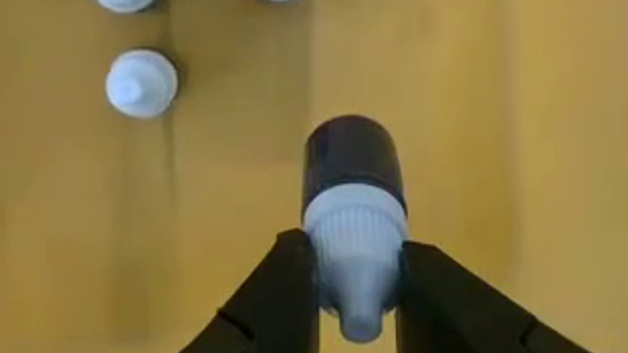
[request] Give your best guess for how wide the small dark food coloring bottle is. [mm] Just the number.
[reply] 16
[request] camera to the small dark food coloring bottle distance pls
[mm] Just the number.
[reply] 115
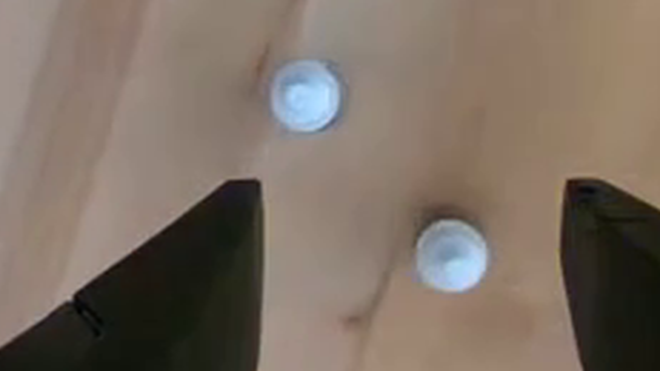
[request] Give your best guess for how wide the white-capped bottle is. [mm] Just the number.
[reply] 17
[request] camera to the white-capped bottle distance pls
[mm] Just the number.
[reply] 226
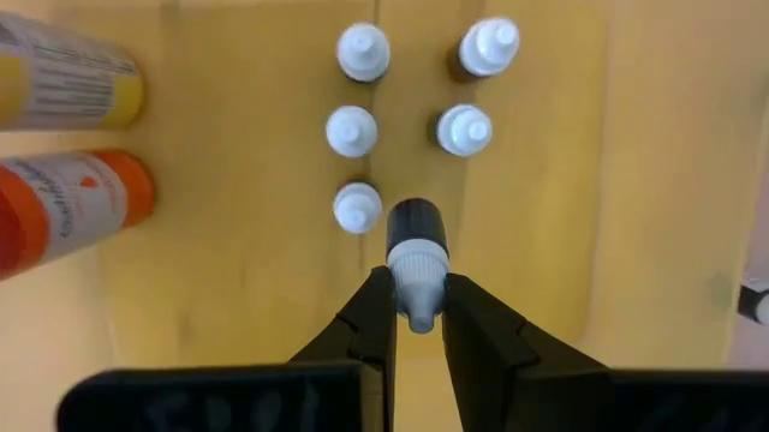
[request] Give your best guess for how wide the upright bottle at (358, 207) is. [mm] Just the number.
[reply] 17
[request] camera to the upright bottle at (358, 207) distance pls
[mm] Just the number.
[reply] 131
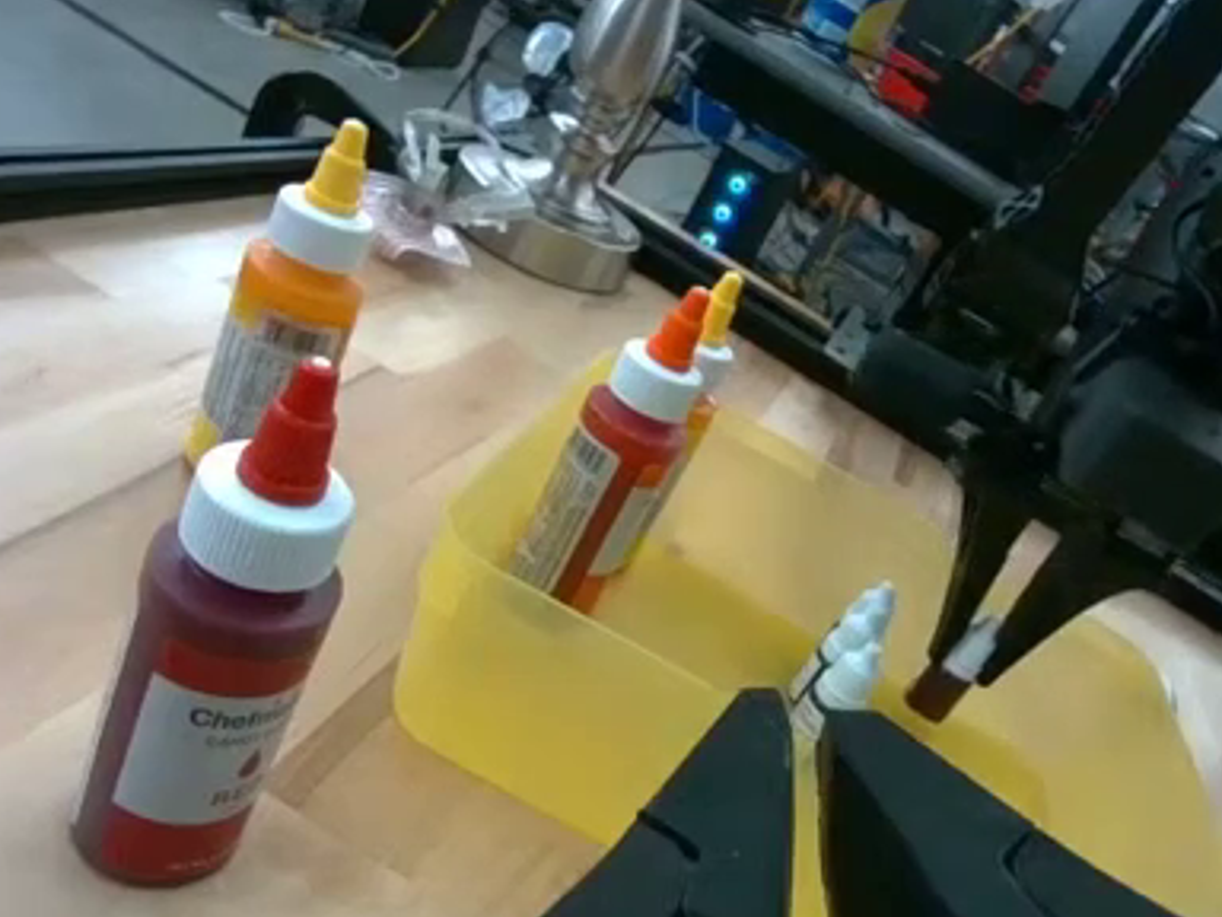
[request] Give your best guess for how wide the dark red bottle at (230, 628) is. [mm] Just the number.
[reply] 33
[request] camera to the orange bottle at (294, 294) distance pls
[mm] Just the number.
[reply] 308
